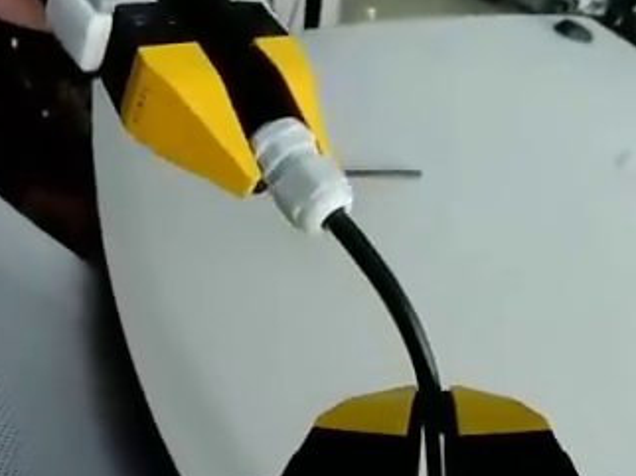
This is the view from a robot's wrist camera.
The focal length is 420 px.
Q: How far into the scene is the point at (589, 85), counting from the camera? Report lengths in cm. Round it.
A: The point at (589, 85) sits about 58 cm away.
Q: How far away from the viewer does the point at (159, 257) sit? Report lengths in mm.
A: It's 333 mm away.
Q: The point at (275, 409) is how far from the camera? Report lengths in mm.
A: I'd say 262 mm.
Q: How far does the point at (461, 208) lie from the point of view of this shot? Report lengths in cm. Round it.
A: Close to 38 cm.
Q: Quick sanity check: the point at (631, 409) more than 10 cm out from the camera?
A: yep
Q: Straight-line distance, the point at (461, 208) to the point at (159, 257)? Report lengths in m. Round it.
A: ~0.28 m
